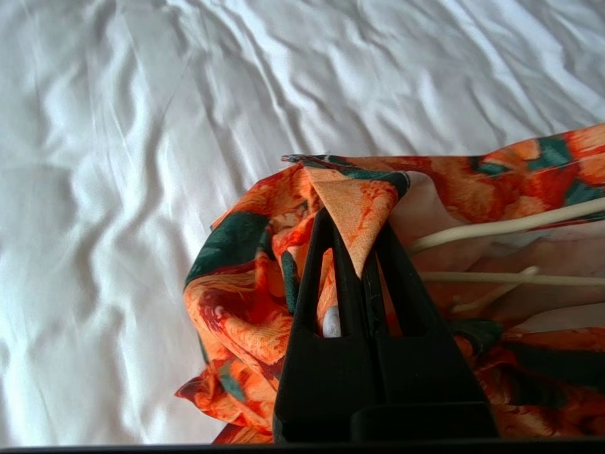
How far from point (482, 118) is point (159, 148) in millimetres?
304

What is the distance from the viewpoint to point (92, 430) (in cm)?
24.7

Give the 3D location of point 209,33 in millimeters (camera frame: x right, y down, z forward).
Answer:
(-85, -177, 375)

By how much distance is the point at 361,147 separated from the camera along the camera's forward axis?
0.363 meters

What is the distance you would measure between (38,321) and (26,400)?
4.6 cm

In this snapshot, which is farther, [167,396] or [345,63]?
[345,63]

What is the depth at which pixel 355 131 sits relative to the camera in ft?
1.207

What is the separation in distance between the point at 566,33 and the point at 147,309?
0.540m

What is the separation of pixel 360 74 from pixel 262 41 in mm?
98

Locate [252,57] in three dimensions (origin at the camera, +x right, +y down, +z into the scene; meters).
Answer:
(-0.046, -0.155, 0.374)

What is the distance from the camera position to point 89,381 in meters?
0.256

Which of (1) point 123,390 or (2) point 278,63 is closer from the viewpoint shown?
(1) point 123,390

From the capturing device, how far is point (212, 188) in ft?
1.051

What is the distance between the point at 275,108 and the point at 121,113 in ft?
0.413

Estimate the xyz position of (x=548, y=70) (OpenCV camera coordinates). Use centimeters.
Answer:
(27.1, -17.2, 44.1)

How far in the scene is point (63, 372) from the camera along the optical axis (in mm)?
255

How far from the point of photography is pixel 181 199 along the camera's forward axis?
12.33 inches

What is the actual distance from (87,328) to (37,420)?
0.058 metres

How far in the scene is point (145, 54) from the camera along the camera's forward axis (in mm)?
353

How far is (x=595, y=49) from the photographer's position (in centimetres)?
47.2

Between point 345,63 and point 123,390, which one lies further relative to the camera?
point 345,63
